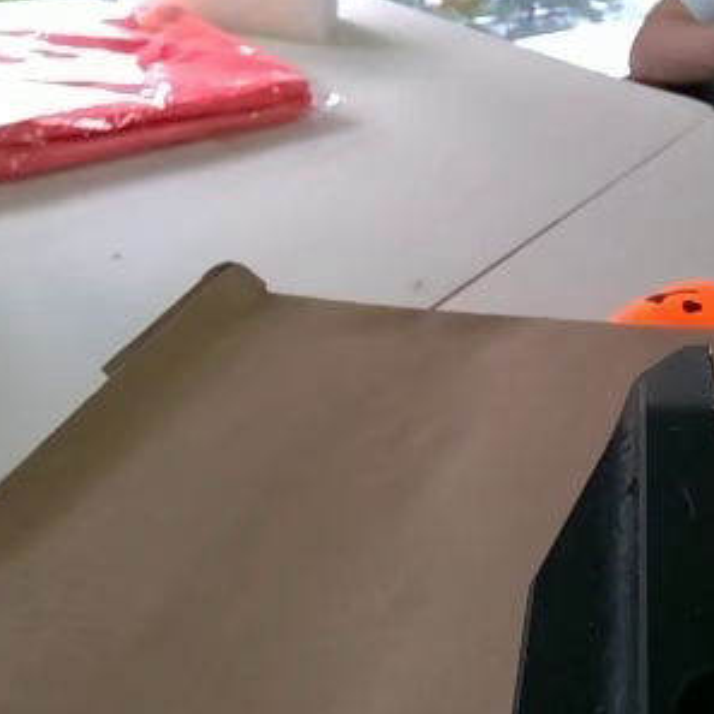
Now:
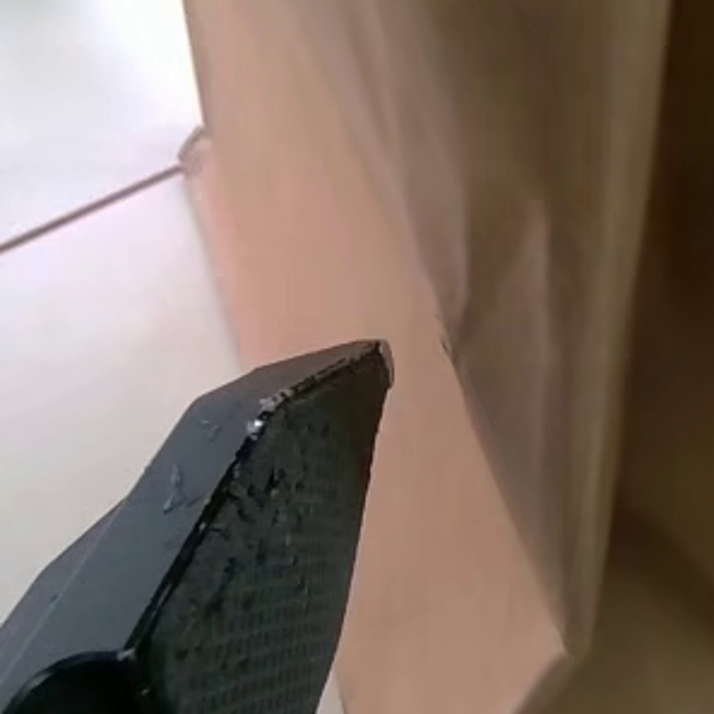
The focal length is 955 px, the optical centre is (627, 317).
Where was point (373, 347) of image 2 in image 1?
on the gripper
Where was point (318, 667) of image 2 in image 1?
on the gripper
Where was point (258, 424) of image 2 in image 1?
on the gripper
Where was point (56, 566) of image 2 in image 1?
on the gripper
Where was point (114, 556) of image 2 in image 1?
on the gripper
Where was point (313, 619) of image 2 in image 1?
on the gripper
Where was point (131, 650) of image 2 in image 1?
on the gripper
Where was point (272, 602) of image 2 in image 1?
on the gripper
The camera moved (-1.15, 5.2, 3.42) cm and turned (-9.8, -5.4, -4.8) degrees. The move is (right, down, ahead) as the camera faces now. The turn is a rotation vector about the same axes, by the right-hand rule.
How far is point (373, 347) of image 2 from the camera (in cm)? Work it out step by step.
Match in image 1: it moves with the camera, so can't triangulate
Estimated depth ≈ 9.4 cm
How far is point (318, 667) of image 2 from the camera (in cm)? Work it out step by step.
Match in image 1: it moves with the camera, so can't triangulate
Estimated depth ≈ 7.9 cm
